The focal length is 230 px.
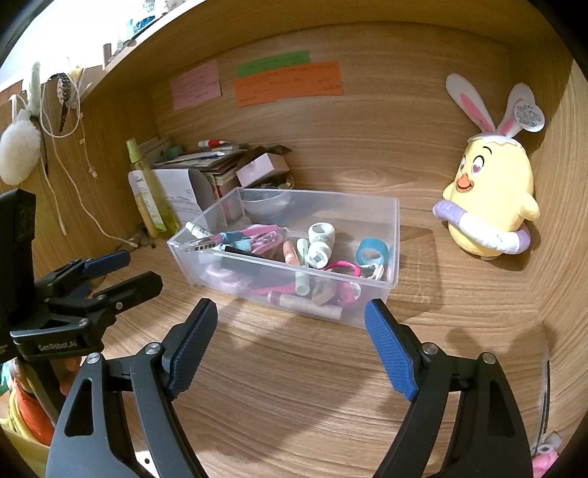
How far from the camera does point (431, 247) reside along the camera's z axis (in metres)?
0.29

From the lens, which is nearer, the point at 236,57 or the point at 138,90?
the point at 236,57

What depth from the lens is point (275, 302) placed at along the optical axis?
0.796ft

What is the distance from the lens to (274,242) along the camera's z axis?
31.1 centimetres

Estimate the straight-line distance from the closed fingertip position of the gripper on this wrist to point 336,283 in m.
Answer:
0.07

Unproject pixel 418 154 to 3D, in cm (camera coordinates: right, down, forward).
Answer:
(22.2, -15.5, 32.3)

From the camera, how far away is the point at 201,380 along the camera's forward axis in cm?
18.2

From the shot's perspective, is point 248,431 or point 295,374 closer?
point 248,431

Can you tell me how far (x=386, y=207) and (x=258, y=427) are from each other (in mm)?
291

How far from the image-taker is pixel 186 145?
1.555 ft

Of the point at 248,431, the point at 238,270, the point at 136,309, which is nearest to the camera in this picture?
the point at 248,431

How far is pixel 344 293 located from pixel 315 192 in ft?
0.56

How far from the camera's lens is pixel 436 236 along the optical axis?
1.019ft

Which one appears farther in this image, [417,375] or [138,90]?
[138,90]

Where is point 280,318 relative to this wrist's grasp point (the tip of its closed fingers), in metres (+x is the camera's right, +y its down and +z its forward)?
(-0.012, 0.045, 0.110)

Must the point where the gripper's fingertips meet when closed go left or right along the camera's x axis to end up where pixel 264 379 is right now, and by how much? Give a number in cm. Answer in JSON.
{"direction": "left", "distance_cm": 2.5}

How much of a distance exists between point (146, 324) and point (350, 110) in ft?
1.48

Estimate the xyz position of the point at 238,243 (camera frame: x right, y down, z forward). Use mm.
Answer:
(-68, 0, 293)

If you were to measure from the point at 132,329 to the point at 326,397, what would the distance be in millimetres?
258

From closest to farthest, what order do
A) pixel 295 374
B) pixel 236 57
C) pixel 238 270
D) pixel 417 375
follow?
pixel 417 375 < pixel 295 374 < pixel 238 270 < pixel 236 57

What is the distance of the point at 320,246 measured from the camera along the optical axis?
0.27m

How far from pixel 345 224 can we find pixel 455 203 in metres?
0.17

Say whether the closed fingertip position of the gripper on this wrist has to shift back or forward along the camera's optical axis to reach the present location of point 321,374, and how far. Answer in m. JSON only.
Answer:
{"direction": "forward", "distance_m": 0.050}

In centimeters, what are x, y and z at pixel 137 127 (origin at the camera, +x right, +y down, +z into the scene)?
(-37.8, -28.9, 41.1)

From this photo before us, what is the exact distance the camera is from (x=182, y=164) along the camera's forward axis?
36.5 centimetres

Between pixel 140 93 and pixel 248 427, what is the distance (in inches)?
26.84

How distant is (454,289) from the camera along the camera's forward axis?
22.3 centimetres
